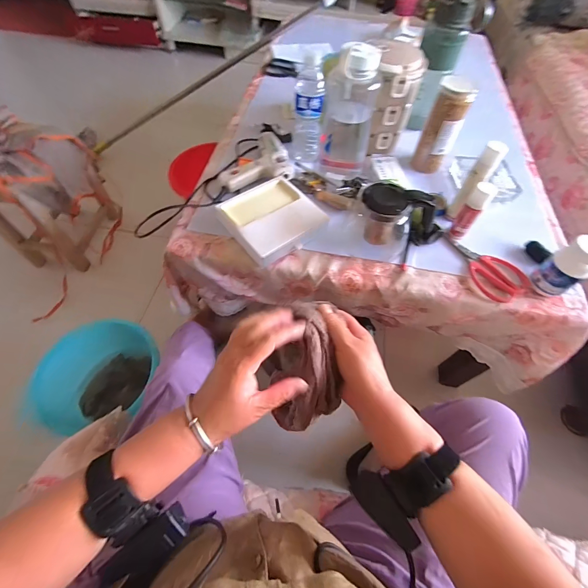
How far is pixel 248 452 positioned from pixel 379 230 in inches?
31.63

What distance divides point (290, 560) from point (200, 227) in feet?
1.779

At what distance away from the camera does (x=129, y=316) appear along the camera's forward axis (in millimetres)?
1273

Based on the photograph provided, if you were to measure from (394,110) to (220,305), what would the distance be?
578 mm

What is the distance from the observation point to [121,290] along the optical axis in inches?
48.47

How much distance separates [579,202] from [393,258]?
28.27 inches

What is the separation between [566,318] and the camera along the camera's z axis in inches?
21.62

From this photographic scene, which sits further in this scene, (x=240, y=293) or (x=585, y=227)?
(x=585, y=227)

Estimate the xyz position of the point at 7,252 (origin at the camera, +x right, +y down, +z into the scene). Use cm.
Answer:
(-117.0, -16.9, 125.7)

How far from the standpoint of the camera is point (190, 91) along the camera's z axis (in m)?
1.292

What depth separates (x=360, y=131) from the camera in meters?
0.639

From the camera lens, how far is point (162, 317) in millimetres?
1080

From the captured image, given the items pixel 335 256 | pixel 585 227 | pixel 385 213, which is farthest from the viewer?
pixel 585 227

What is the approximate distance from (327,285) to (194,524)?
1.336 feet

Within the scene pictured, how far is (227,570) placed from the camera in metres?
0.286

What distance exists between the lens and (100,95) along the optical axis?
1686 mm

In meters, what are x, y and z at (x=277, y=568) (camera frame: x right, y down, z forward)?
(-0.015, 0.246, 0.275)

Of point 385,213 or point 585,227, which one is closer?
point 385,213

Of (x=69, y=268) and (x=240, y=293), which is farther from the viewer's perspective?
(x=69, y=268)

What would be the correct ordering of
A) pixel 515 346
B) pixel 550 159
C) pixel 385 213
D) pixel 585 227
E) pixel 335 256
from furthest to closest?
pixel 550 159, pixel 585 227, pixel 515 346, pixel 335 256, pixel 385 213

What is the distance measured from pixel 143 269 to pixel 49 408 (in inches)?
27.40

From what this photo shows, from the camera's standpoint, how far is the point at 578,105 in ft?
3.507

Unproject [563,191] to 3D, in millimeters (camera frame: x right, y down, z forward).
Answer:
(829, -315, 946)
